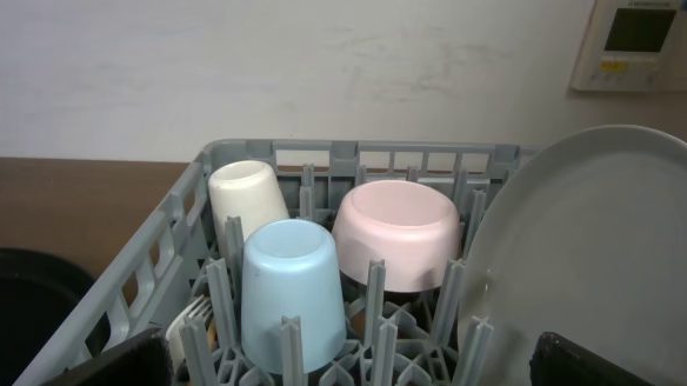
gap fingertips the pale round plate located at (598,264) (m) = 0.175
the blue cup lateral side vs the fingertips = left
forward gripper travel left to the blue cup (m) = 0.114
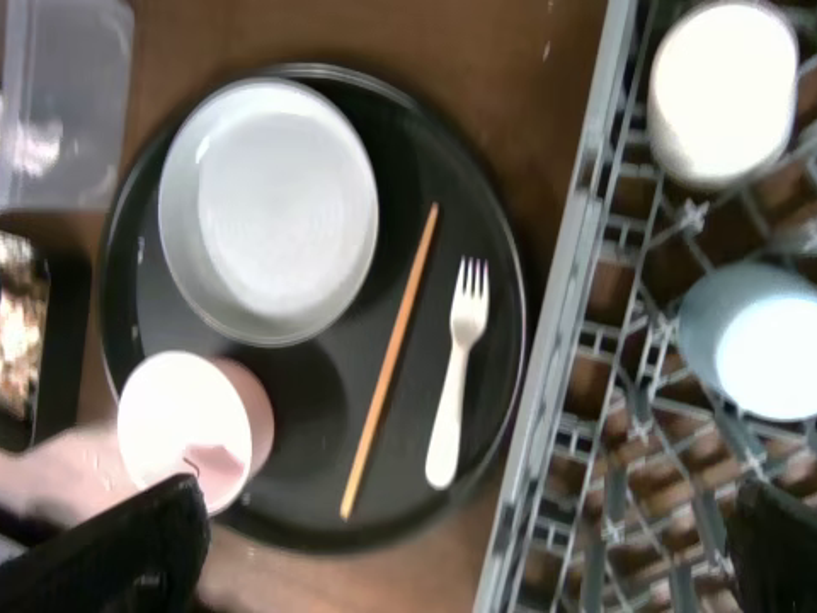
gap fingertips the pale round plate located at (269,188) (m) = 0.376
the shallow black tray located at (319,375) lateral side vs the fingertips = left
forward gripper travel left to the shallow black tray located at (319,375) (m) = 0.287
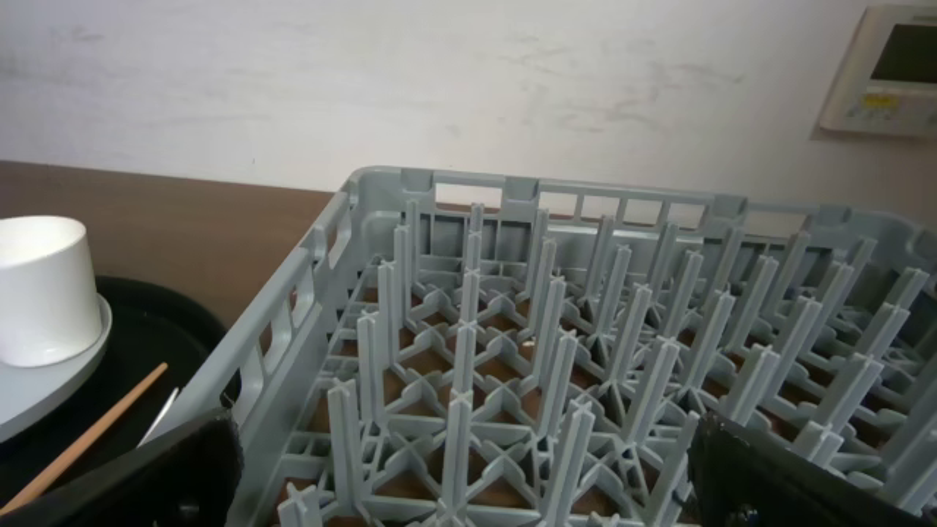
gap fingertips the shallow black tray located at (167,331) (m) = 0.355
